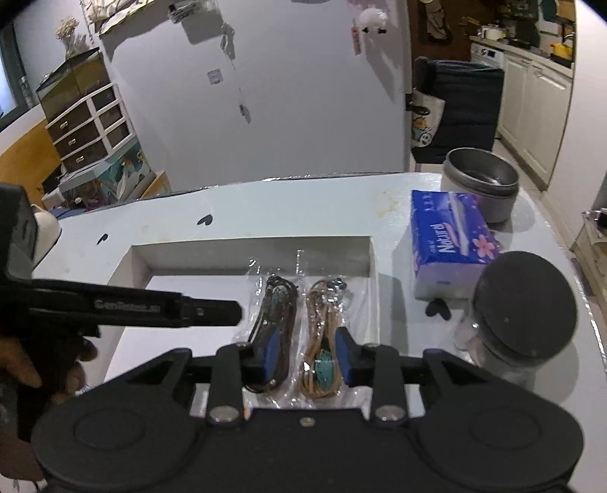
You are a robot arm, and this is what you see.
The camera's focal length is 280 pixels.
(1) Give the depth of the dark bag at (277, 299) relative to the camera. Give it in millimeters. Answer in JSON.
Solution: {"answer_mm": 273}
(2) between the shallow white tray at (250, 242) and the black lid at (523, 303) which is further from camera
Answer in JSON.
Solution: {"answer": "shallow white tray"}
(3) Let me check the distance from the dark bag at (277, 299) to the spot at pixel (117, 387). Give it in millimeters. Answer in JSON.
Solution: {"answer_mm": 218}
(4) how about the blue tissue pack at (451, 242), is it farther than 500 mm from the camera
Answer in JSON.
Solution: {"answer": false}
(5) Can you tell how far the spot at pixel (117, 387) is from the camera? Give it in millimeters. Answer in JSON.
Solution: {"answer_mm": 56}
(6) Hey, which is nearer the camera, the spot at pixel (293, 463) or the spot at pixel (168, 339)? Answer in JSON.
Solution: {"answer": "spot at pixel (293, 463)"}
